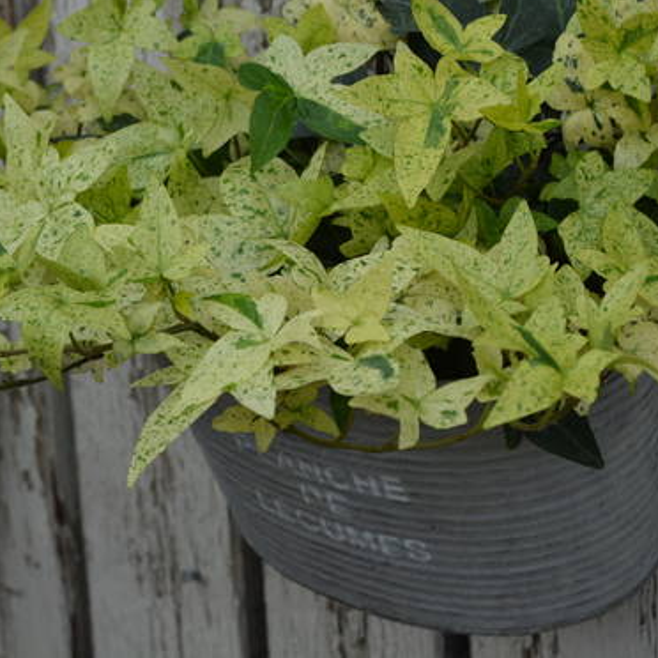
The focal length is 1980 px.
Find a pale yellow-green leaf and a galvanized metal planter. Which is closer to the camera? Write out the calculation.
Pale yellow-green leaf: at (198, 395), depth ≈ 77.9 cm
Galvanized metal planter: at (459, 520), depth ≈ 92.8 cm
Comparison: 77.9 < 92.8
Closer to the camera: pale yellow-green leaf
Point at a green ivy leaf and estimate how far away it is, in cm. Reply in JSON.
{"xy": [271, 126], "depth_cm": 90.2}
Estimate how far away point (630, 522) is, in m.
0.967
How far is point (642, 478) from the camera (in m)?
0.971
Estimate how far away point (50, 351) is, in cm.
81.9
